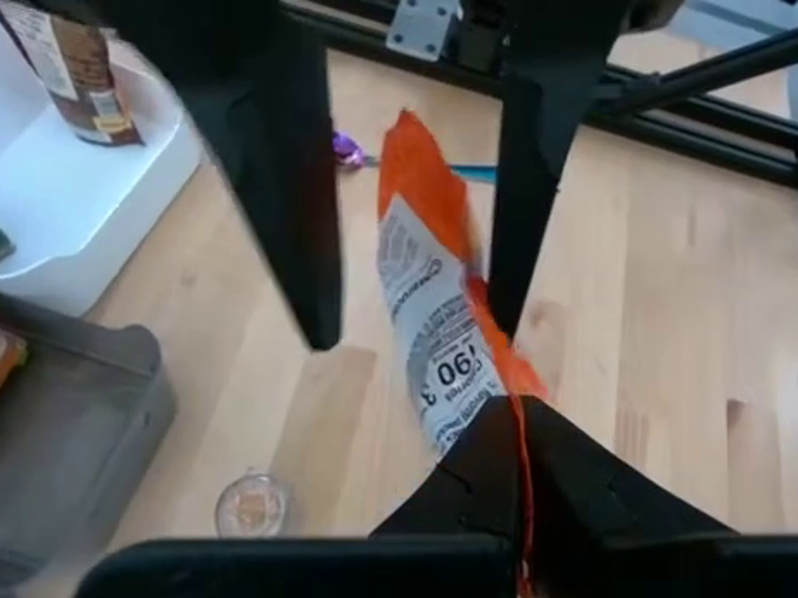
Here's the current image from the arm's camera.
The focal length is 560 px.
If the grey tray at (x=61, y=443) gets towed away from the middle of the image, which side goes first, right or left? Format: JSON -> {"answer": "left"}
Pushing it away from the image centre, which direction does the grey tray at (x=61, y=443) go: left or right? Format: JSON -> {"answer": "left"}
